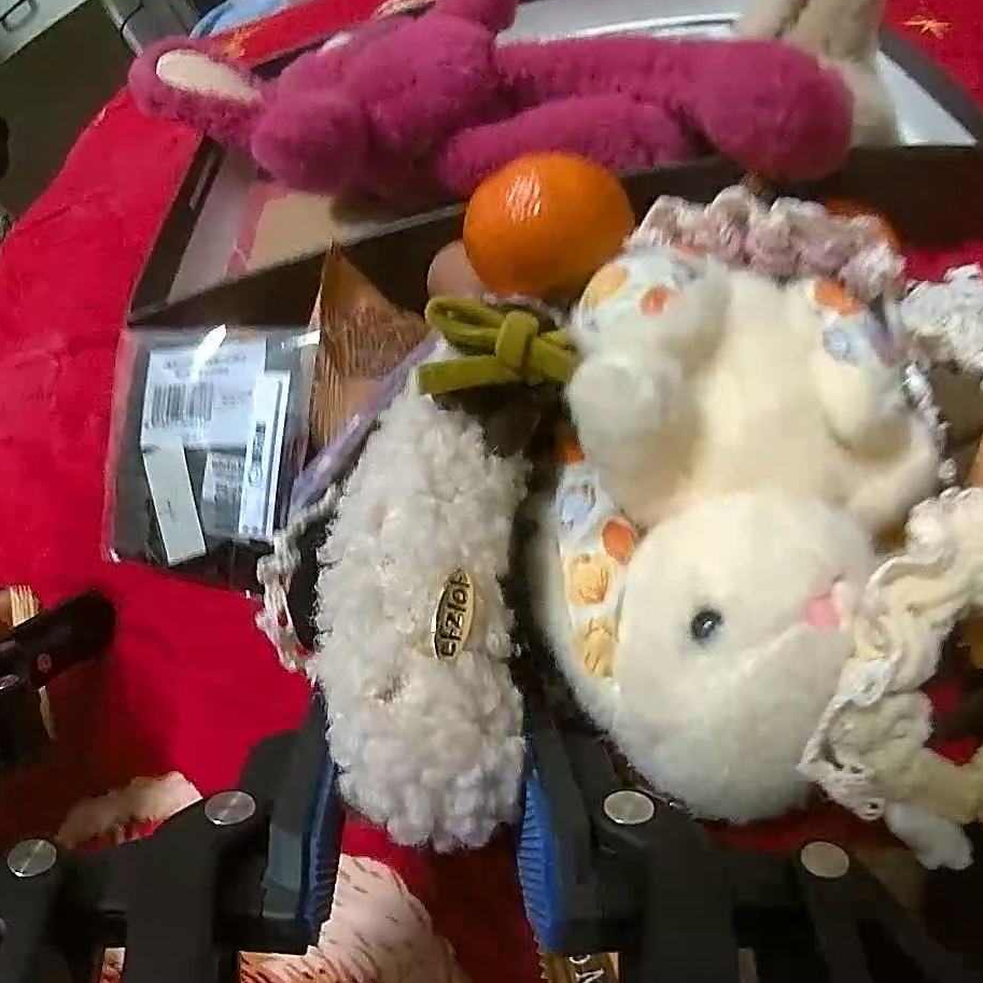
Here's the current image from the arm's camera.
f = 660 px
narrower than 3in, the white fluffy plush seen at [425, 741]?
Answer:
Yes.
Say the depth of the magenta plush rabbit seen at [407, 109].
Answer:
About 19.2cm.
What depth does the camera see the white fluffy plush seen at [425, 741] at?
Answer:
About 8.9cm.
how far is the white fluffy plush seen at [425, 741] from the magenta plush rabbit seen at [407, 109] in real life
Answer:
About 19.6cm.
